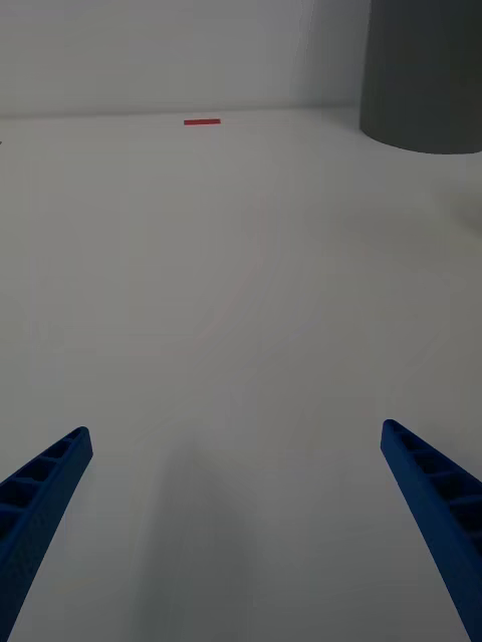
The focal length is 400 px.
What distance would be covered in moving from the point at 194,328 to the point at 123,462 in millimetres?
88

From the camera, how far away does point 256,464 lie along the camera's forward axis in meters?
0.175

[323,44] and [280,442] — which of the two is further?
[323,44]

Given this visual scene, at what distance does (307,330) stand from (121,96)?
438 mm

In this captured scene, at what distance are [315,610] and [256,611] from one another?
21 millimetres

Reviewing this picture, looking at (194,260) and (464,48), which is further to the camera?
(464,48)

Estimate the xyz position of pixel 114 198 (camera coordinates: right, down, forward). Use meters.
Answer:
(-0.112, -0.112, 0.352)

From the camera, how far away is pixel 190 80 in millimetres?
492

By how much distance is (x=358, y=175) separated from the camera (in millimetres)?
381

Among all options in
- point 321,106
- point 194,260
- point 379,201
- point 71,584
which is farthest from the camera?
point 321,106

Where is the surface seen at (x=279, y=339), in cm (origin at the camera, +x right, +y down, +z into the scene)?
(2.3, 0.9, 22.9)

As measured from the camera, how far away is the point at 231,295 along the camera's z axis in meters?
0.257

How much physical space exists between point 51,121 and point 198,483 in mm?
514

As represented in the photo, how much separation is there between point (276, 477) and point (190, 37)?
1.651 ft

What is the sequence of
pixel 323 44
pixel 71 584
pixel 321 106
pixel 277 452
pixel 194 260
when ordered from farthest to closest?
pixel 321 106, pixel 323 44, pixel 194 260, pixel 277 452, pixel 71 584

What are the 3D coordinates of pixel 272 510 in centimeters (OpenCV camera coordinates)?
(1.4, 7.7, 16.2)

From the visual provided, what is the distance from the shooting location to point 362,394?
0.201 m

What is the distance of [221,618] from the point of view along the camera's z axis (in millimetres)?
136

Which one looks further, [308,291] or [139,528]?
[308,291]

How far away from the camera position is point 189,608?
13.8 cm

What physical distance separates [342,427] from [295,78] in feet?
1.570

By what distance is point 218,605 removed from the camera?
0.139 m

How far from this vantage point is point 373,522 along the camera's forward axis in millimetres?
158
